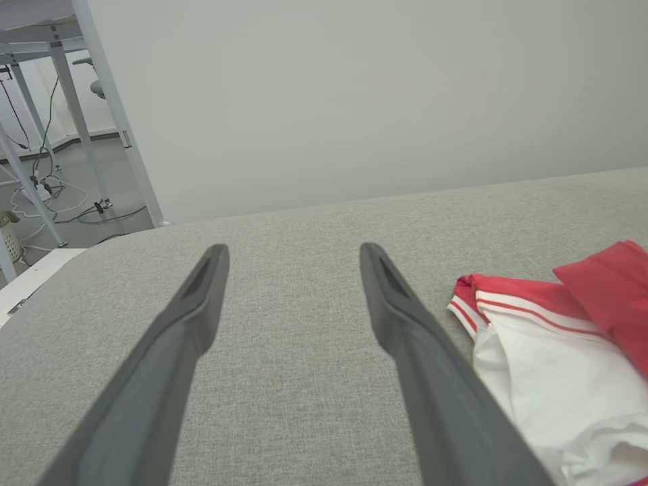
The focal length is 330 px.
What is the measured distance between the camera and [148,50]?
54.0 cm

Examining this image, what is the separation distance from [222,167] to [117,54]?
0.917 feet

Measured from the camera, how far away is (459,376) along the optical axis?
68 millimetres

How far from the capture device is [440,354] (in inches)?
2.85

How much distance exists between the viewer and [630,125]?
683 mm

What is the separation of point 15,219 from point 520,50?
1.730 meters

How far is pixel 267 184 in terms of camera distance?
2.307ft

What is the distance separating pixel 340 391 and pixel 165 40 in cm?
62.5

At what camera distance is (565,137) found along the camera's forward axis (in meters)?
0.687

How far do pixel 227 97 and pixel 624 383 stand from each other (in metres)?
0.639

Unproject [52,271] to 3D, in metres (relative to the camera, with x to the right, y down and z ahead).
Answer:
(-0.676, 0.073, 0.736)

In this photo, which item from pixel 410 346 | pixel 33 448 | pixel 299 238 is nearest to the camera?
pixel 410 346

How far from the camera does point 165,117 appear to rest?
0.609 metres

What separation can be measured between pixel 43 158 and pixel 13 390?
271.1 centimetres

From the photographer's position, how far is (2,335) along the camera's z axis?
0.312 meters

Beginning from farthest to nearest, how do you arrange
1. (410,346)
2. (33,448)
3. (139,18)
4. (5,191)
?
(5,191)
(139,18)
(33,448)
(410,346)

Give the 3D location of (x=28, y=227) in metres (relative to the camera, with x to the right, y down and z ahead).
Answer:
(-1.381, -0.069, 1.357)

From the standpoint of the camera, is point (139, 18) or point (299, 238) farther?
point (139, 18)

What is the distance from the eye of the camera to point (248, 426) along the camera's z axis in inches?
8.41

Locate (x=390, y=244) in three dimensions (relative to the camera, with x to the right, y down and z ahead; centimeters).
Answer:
(7.0, 0.1, 36.2)

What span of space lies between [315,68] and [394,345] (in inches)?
23.70

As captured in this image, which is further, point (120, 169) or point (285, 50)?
point (120, 169)

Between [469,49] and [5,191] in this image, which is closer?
[469,49]
